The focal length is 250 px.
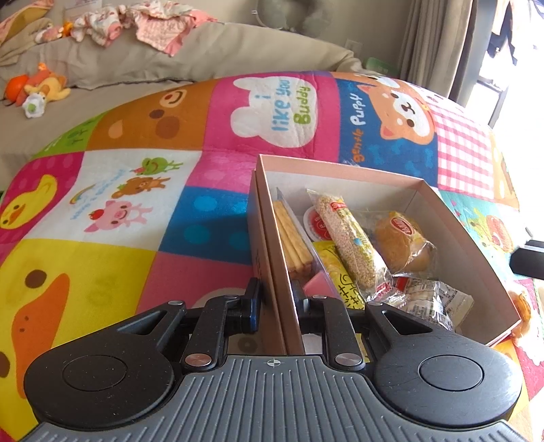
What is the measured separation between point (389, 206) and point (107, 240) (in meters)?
0.288

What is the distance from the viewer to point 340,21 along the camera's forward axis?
863 millimetres

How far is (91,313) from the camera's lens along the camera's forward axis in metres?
0.140

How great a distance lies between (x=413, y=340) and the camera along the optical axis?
0.063 metres

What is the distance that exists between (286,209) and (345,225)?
0.171 ft

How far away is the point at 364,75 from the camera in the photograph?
17.49 inches

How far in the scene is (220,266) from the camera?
20.0cm

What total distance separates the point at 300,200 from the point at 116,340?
0.665ft

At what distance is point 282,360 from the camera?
2.41 inches

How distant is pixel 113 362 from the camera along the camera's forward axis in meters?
0.052

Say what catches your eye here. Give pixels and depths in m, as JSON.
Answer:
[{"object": "long puffed-grain snack bar", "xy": [347, 238], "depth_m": 0.203}, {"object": "wrapped bun", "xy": [401, 241], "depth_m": 0.213}, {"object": "pink cardboard box", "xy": [340, 173], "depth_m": 0.235}, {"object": "cartoon play mat", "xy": [119, 204], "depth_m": 0.238}]

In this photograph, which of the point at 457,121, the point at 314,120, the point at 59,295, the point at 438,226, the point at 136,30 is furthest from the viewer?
the point at 136,30

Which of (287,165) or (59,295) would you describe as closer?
(59,295)

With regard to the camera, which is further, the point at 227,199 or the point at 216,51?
the point at 216,51

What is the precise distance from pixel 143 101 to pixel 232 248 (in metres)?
0.314

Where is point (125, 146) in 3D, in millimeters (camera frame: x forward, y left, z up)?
(317, 217, 115)

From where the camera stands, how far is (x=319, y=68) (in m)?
0.847

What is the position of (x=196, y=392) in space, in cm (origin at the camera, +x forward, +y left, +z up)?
(4.7, 1.8, -3.9)
